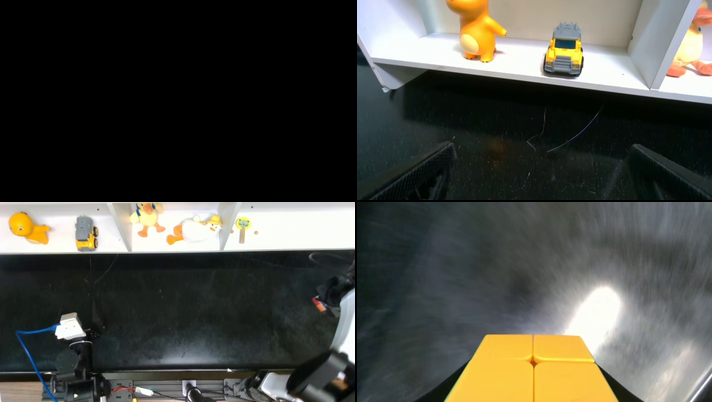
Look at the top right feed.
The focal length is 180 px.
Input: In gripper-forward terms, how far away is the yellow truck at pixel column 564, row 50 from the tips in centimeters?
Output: 20.6 centimetres
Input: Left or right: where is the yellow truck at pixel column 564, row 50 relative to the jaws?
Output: right
